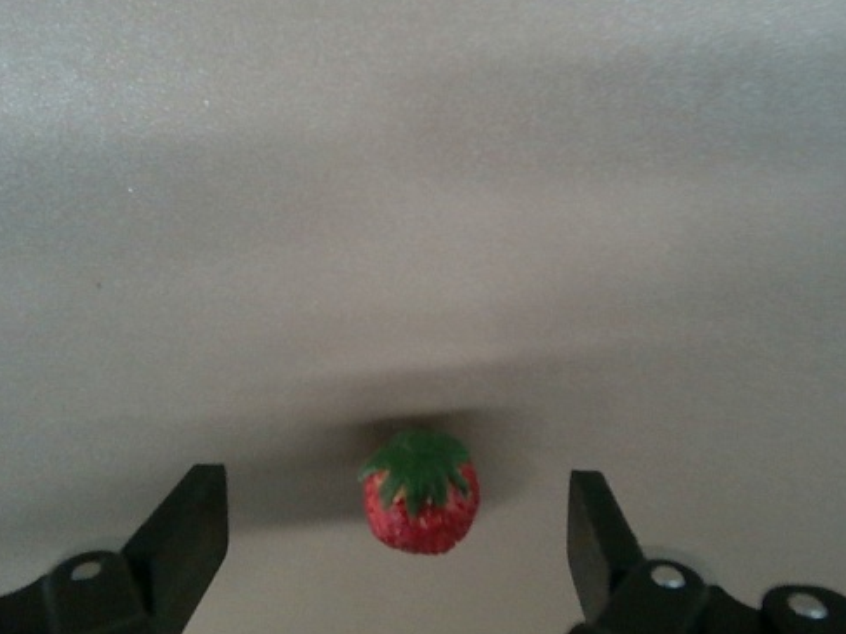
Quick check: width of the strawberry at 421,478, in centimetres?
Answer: 3 cm.
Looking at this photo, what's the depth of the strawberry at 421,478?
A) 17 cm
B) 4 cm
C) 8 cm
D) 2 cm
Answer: A) 17 cm
